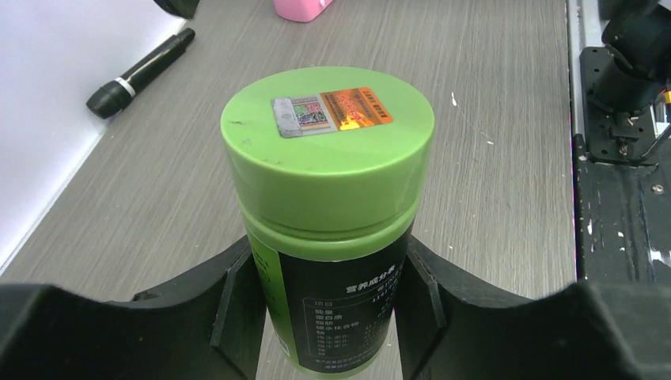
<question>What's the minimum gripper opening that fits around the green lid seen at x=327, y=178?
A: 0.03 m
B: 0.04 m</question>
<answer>B: 0.04 m</answer>
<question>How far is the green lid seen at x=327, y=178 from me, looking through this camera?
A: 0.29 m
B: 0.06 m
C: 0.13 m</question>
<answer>B: 0.06 m</answer>
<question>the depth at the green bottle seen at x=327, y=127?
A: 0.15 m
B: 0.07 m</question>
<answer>B: 0.07 m</answer>
